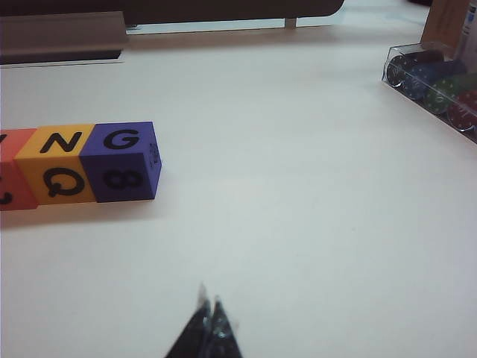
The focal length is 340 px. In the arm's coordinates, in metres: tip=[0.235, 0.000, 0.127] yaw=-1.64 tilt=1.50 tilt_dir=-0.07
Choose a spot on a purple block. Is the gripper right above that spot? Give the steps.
Purple block: at (120, 158)
Spot straight below the gripper: below the image
Offset right in the image: about -0.094 m
Offset up in the image: about 0.172 m
Image right, in the arm's axes = (cos(yaw), sin(yaw)) = (cos(-1.64), sin(-1.64)) = (-0.069, -0.998)
Image up, in the arm's axes = (-sin(yaw), cos(yaw)) = (0.998, -0.069)
Move = offset right * image right + offset up * image up = -0.094 * (-0.069, -0.998) + 0.172 * (0.998, -0.069) = (0.178, 0.082) m
New position = tip + move = (0.235, 0.000) + (0.178, 0.082) = (0.413, 0.082) m
Distance to move = sqrt(0.178^2 + 0.082^2) = 0.196 m
Lined up (within 0.02 m)? 0.196 >= 0.02, so no
